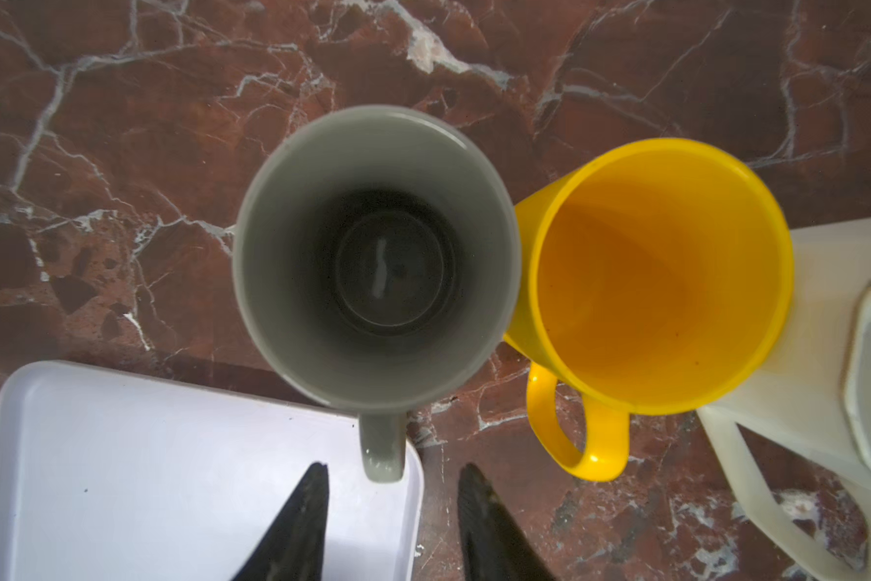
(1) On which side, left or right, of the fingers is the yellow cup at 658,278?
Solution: right
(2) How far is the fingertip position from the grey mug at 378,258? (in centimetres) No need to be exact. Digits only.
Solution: 12
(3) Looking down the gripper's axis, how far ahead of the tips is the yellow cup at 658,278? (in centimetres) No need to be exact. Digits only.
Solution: 7
